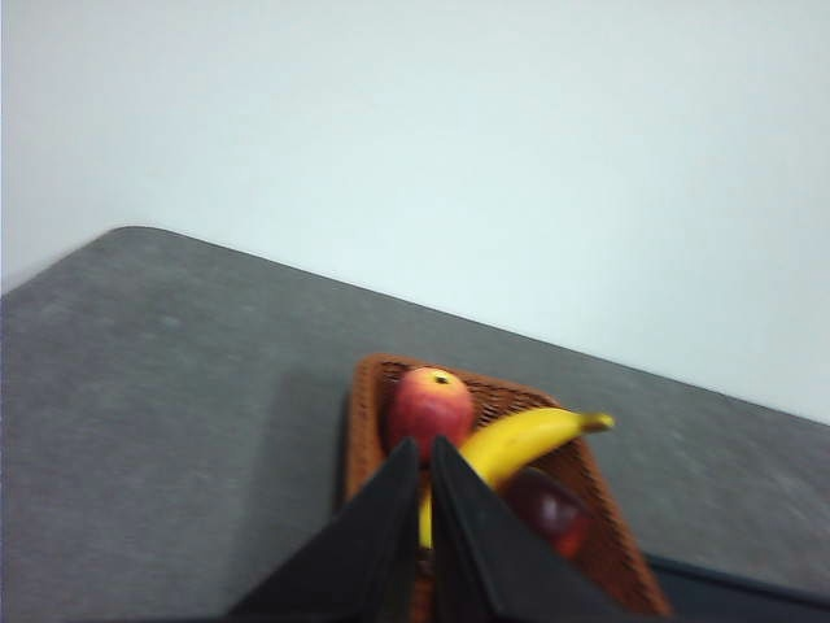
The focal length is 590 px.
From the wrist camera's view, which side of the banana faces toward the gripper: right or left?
Left.
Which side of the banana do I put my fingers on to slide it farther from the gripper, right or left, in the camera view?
Left.
